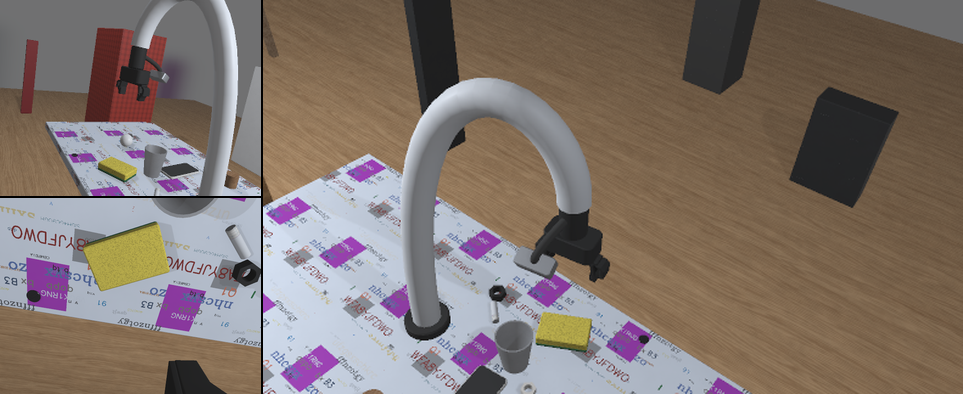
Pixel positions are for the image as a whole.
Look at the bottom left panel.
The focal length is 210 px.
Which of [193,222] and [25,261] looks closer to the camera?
[193,222]

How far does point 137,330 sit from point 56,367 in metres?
0.616

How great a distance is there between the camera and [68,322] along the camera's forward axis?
124.8 centimetres

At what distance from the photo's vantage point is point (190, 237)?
0.975ft

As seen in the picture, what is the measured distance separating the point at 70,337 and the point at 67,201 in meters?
1.132

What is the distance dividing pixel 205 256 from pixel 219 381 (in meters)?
1.467

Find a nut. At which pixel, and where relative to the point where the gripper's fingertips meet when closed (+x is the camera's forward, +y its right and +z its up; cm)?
(249, 277), offset (23.0, 20.4, 6.2)

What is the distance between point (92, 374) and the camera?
1459mm

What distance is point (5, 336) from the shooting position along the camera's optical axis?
1.294 meters

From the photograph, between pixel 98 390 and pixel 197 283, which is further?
pixel 98 390

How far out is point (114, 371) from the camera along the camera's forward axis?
1.447 meters

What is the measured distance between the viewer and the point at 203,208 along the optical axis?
19.9 centimetres

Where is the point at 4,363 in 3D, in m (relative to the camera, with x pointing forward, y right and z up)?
(1.401, -0.835, -0.447)

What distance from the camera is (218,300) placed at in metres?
0.347

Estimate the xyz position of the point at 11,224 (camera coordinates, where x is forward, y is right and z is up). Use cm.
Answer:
(28.6, -16.1, 9.7)

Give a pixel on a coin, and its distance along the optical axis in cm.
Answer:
(33, 296), 33.8 cm

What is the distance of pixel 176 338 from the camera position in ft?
4.304

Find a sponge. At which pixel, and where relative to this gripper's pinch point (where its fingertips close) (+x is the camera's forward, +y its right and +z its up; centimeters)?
(127, 256), offset (19.5, 2.1, 8.7)

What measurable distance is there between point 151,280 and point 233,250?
12.6cm

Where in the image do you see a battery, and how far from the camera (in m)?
(238, 242), 0.286 m

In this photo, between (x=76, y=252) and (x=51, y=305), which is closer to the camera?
(x=76, y=252)
